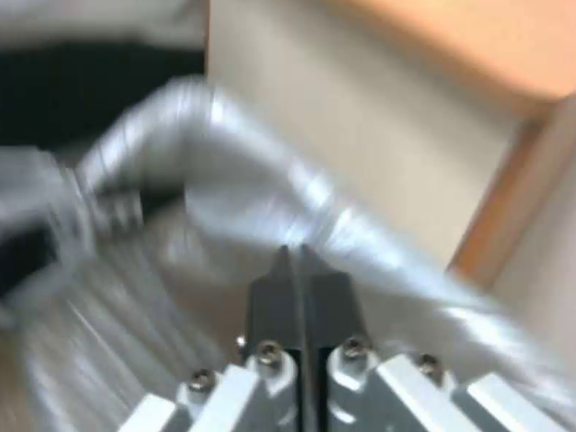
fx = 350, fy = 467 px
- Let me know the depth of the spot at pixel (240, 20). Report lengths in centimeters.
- It's roughly 40.7 cm from the lens.
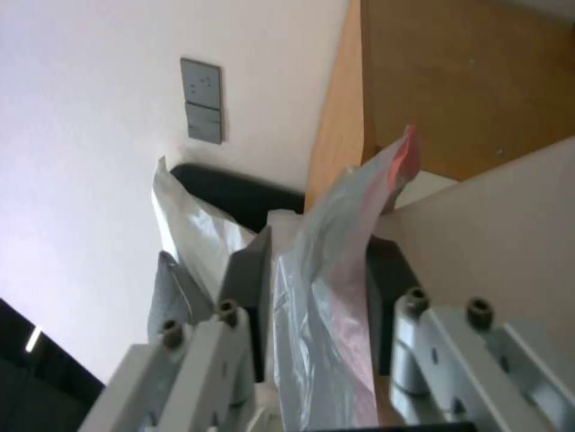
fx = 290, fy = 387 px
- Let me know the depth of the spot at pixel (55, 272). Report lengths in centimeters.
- It's roughly 144.2 cm from the lens.
